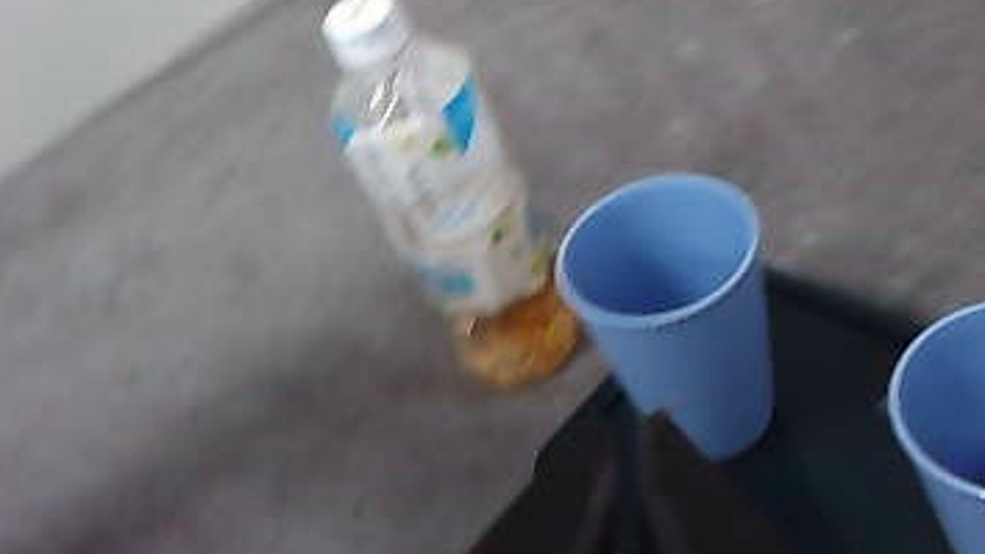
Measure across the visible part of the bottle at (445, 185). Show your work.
Real size: about 5.7 cm
Edge pixels: (380, 213), (506, 159)
Size in pixels = sqrt((506 - 380)^2 + (213 - 159)^2) = 137 px
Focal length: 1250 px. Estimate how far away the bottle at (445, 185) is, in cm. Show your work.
Distance from the camera = focal length * real size / size in pixels = 1250 * 5.7 / 137 = 52.0 cm
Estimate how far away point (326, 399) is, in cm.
63.0
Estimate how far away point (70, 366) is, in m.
0.705
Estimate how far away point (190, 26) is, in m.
1.494
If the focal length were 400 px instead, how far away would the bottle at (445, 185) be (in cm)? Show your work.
Distance from the camera = focal length * real size / size in pixels = 400 * 5.7 / 137 = 16.6 cm
